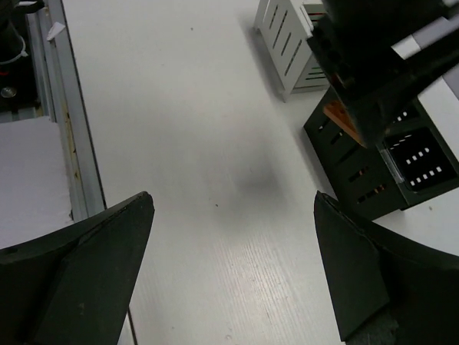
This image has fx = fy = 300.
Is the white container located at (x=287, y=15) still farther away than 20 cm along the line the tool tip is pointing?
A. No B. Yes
B.
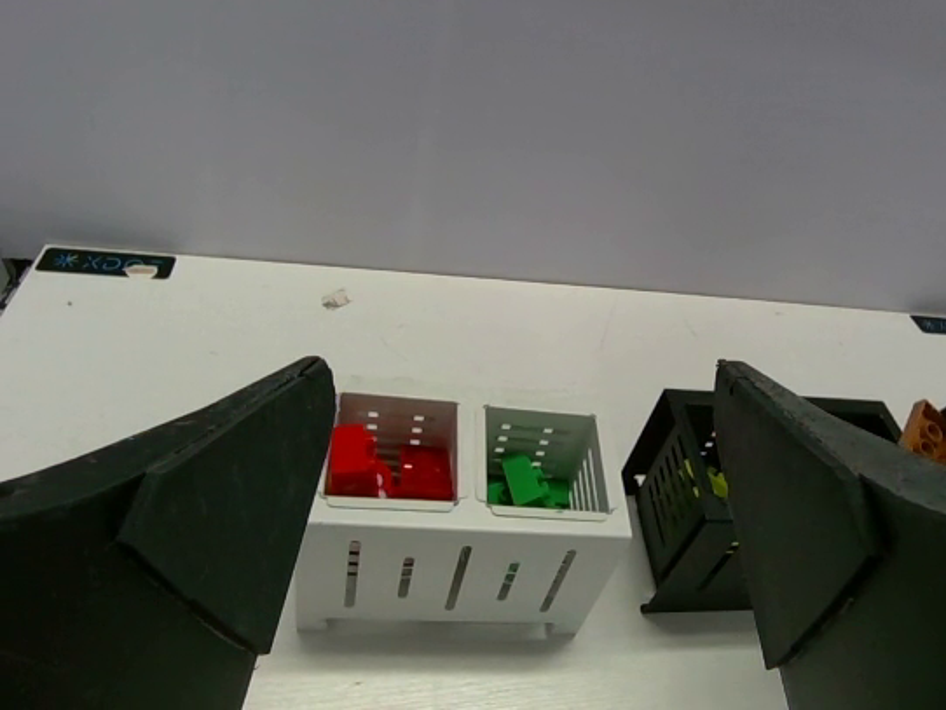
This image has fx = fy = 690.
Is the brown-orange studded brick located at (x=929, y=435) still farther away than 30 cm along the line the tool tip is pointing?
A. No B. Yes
A.
